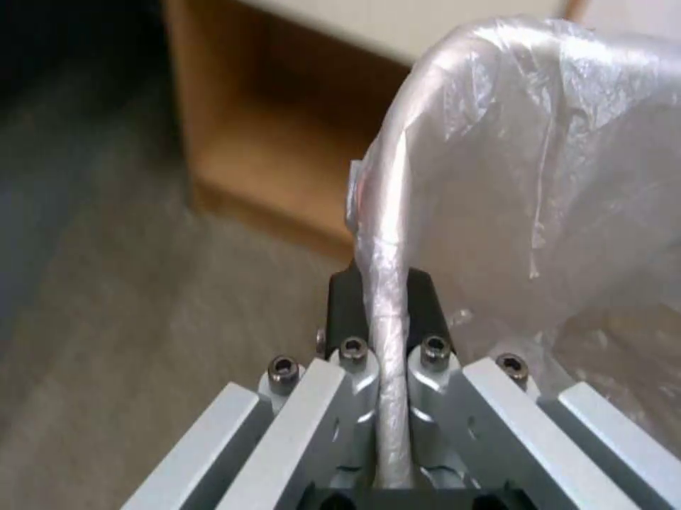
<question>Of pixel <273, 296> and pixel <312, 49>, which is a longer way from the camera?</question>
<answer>Pixel <312, 49></answer>
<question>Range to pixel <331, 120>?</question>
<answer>64 cm</answer>
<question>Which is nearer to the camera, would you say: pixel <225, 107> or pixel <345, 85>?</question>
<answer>Pixel <225, 107></answer>
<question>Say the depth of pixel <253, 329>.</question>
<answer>48 cm</answer>
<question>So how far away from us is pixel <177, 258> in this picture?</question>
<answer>51 cm</answer>
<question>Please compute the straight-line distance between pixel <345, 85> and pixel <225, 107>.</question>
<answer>25 cm</answer>
